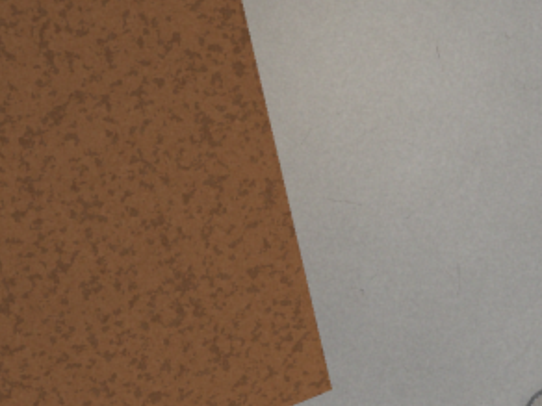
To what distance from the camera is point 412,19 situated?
0.26 metres

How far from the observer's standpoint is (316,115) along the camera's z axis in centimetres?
25.6

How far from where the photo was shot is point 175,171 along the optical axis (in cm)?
18.2

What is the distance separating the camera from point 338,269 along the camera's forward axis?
27.4cm

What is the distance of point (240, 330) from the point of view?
0.20 meters

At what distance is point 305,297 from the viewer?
0.659ft

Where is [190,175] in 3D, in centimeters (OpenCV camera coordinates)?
(-1.5, -0.5, 18.3)

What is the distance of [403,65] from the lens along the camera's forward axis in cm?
26.0

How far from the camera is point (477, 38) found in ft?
0.87

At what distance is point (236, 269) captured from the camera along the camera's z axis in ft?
0.63
